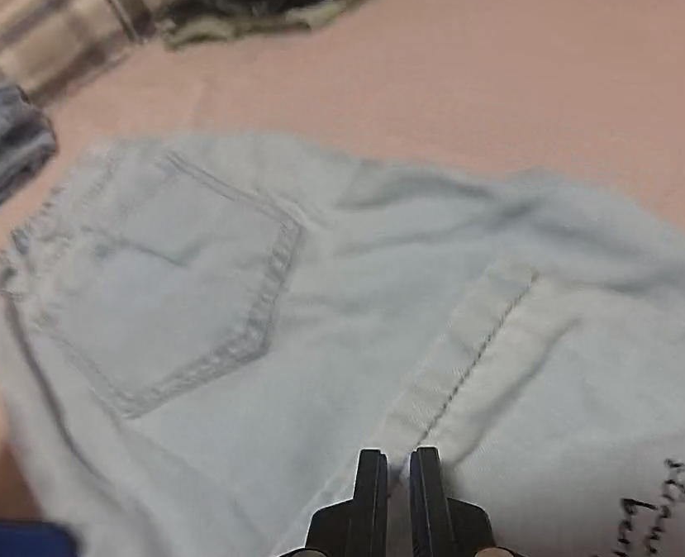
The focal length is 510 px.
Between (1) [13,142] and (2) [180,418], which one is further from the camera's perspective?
(1) [13,142]

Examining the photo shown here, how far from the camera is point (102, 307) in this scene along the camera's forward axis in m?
0.210

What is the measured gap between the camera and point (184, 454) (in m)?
0.167

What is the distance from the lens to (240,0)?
1.391ft

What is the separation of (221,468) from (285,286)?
0.247 feet

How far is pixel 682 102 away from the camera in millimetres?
230

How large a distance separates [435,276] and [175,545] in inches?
5.15

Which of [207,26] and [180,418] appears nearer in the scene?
[180,418]

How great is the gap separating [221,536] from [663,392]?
146 millimetres

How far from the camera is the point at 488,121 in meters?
0.255

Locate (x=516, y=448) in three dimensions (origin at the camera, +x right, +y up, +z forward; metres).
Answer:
(0.049, -0.048, 0.134)

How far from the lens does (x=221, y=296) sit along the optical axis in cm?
19.4

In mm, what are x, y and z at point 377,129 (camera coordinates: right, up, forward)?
(18, 83, 277)

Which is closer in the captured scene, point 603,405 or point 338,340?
point 603,405

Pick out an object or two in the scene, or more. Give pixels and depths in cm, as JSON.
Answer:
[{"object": "folded leg", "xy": [466, 344], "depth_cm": 16.0}, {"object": "pants", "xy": [276, 344], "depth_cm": 18.8}, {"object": "plaid pillow", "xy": [11, 30], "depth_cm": 49.0}]

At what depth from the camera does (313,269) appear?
0.675 feet

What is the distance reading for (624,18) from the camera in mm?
310

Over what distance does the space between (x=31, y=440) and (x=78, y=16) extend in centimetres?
56.5
